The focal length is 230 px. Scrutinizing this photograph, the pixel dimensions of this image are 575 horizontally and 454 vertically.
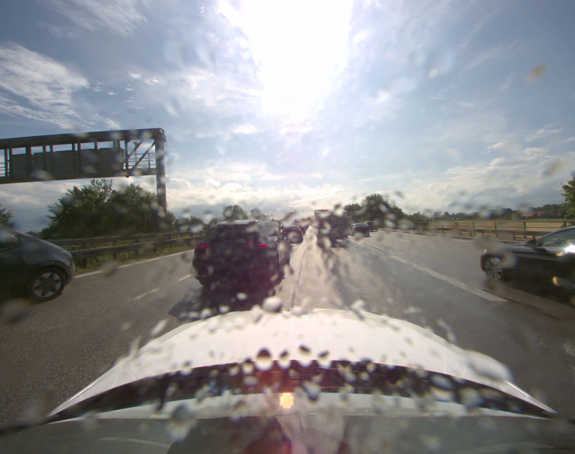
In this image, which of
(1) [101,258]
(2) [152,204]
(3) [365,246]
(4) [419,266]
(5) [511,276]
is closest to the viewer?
(5) [511,276]

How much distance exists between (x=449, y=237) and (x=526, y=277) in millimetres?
16322

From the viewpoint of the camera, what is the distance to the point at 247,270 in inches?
186

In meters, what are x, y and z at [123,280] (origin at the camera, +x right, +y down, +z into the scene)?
(-4.66, 1.49, 6.65)

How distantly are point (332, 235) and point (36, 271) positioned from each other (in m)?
13.9

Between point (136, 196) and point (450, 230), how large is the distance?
4848 cm

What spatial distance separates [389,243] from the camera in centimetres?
1531

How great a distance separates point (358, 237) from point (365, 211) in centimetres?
4467

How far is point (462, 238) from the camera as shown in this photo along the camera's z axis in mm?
18302

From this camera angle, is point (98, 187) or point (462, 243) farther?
point (98, 187)

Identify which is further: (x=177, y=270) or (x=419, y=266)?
(x=177, y=270)

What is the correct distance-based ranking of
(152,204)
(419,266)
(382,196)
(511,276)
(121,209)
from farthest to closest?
1. (382,196)
2. (152,204)
3. (121,209)
4. (419,266)
5. (511,276)

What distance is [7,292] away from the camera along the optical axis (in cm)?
438

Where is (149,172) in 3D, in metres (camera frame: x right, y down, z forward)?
(-8.96, -3.53, 15.01)

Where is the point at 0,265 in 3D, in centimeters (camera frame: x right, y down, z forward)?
(-509, 68, 419)

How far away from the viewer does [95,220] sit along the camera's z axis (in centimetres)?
3644

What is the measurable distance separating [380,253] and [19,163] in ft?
83.9

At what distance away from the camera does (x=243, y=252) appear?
4776mm

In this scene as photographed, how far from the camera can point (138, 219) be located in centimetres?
4521

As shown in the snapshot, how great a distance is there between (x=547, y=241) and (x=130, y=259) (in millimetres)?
14557

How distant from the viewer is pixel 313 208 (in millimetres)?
43505

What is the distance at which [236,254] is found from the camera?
4.74 m

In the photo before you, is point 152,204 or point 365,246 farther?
point 152,204
